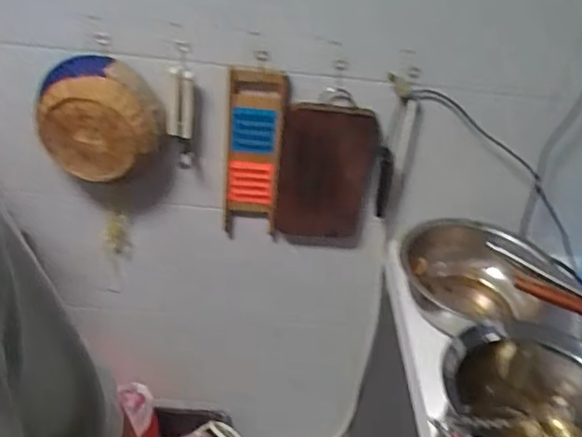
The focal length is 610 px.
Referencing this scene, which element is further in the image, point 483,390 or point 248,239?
point 248,239

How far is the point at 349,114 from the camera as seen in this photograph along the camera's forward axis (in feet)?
3.646

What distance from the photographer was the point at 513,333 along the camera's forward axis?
0.919 meters

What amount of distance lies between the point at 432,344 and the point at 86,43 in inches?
31.65

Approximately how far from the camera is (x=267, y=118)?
1097mm

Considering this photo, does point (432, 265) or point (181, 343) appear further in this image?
point (181, 343)

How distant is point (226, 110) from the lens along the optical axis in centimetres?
110.1

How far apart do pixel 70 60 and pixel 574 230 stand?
0.999 meters

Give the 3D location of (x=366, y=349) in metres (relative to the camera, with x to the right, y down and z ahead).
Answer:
(0.178, 0.307, 1.439)

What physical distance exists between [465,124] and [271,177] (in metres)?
0.375

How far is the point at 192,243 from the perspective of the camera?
4.299 ft

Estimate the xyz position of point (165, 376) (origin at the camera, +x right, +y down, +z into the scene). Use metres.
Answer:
(-0.314, 0.396, 1.538)

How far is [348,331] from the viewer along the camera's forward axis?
1.410 metres

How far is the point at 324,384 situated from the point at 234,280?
375 mm

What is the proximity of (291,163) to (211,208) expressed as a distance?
197 mm

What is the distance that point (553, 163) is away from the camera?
117.2 cm

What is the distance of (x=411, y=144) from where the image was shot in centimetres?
116.5

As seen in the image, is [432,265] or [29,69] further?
[432,265]

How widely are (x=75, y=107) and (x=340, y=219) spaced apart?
54.1cm

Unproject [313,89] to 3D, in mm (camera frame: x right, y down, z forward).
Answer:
(41, -234, 1115)

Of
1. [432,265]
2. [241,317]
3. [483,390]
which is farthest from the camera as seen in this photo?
[241,317]

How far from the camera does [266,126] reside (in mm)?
1112

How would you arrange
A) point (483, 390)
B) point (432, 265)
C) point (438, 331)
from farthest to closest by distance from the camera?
point (432, 265) → point (438, 331) → point (483, 390)
